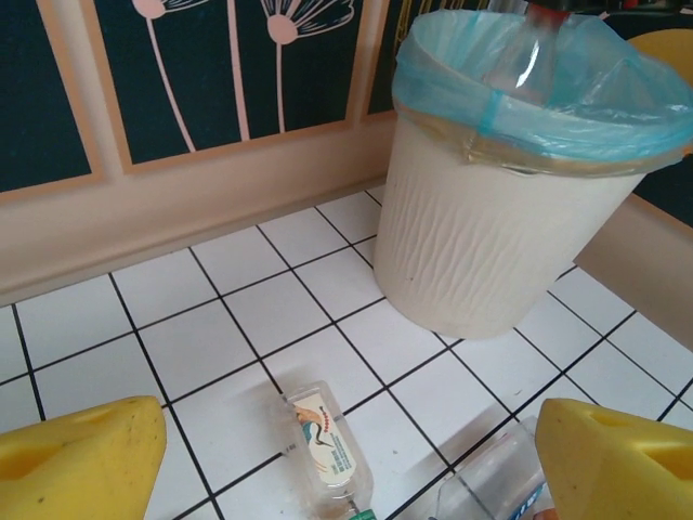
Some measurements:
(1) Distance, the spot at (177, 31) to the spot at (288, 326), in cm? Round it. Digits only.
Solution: 33
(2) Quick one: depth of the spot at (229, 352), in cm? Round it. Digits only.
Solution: 47
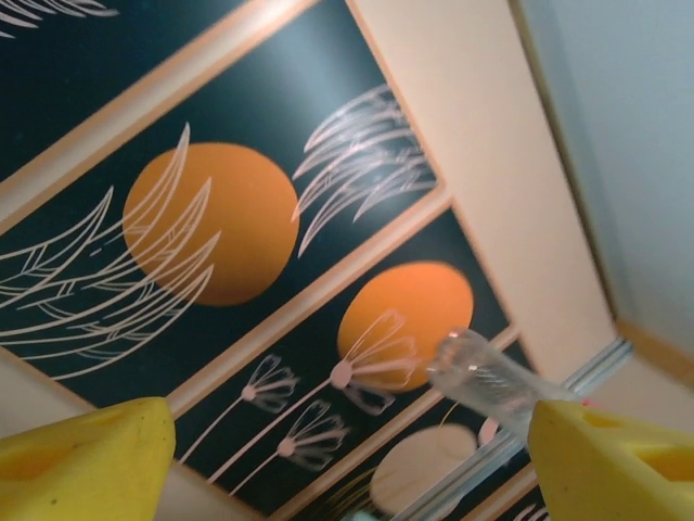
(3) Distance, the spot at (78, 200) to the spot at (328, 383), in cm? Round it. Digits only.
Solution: 47
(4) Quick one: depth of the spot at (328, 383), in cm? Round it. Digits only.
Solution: 74
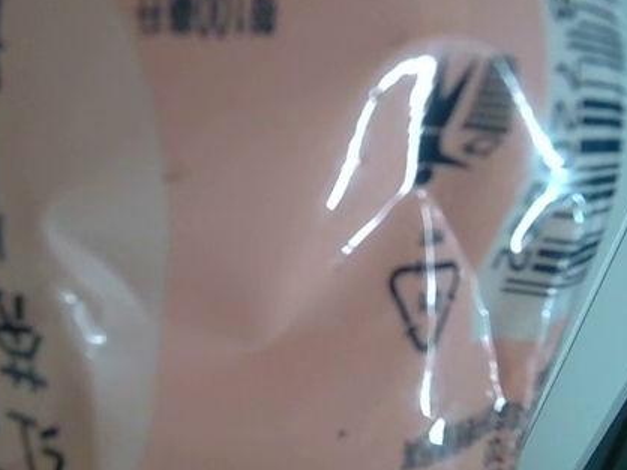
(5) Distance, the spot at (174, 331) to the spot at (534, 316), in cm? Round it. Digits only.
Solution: 4
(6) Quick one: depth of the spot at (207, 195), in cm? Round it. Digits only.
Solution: 6
